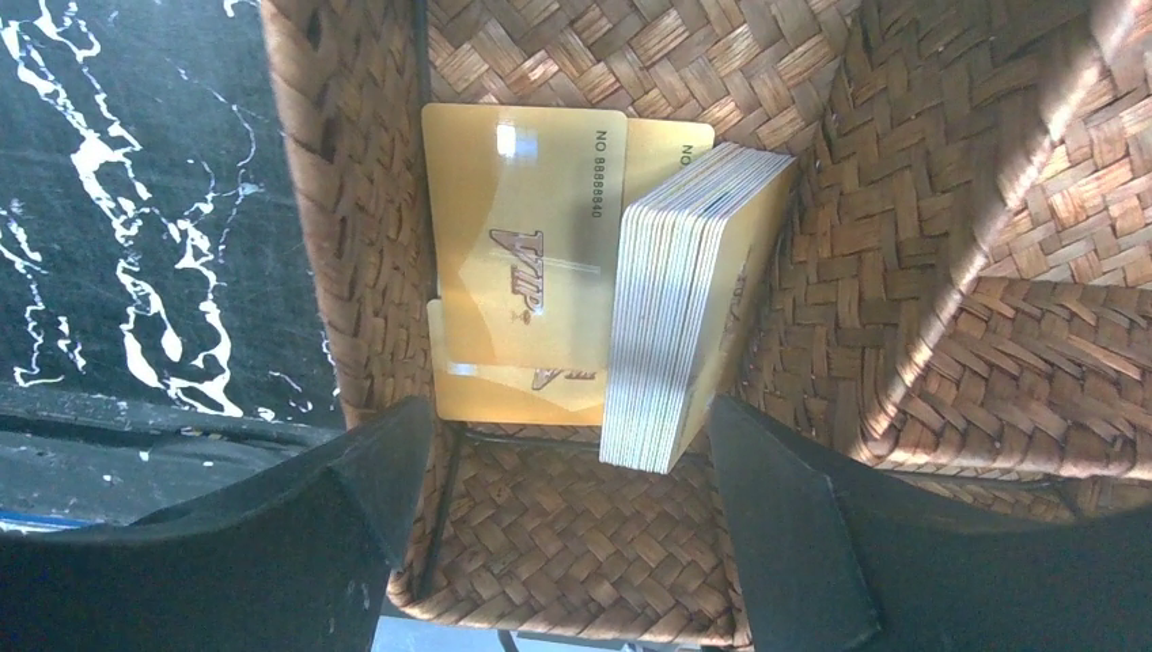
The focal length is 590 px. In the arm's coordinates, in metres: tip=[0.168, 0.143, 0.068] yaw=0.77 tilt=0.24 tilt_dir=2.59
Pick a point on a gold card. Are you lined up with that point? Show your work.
Gold card: pixel (526, 162)
Spot straight below the gripper: (558, 305)
Error right in the image: about -0.008 m
Error up in the image: about 0.045 m
Image right, in the arm's axes = (cos(yaw), sin(yaw)) = (cos(0.77), sin(0.77)) = (0.718, 0.696)
Image up, in the arm's axes = (-sin(yaw), cos(yaw)) = (-0.696, 0.718)
Move = error right * image right + error up * image up = -0.008 * (0.718, 0.696) + 0.045 * (-0.696, 0.718) = (-0.037, 0.027) m
Goal = tip + move = (0.168, 0.143) + (-0.037, 0.027) = (0.131, 0.170) m
Distance to move = sqrt((-0.037)^2 + 0.027^2) = 0.046 m
Lined up (within 0.02 m)? 0.046 >= 0.02, so no
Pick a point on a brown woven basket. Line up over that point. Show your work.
Brown woven basket: pixel (573, 546)
Spot straight below the gripper: (558, 305)
Error right in the image: about 0.006 m
Error up in the image: about -0.081 m
Image right, in the arm's axes = (cos(yaw), sin(yaw)) = (cos(0.77), sin(0.77)) = (0.718, 0.696)
Image up, in the arm's axes = (-sin(yaw), cos(yaw)) = (-0.696, 0.718)
Move = error right * image right + error up * image up = 0.006 * (0.718, 0.696) + (-0.081) * (-0.696, 0.718) = (0.061, -0.054) m
Goal = tip + move = (0.168, 0.143) + (0.061, -0.054) = (0.229, 0.089) m
Distance to move = sqrt(0.061^2 + (-0.054)^2) = 0.081 m
Lined up before moving (within 0.02 m)? 0.081 >= 0.02, so no
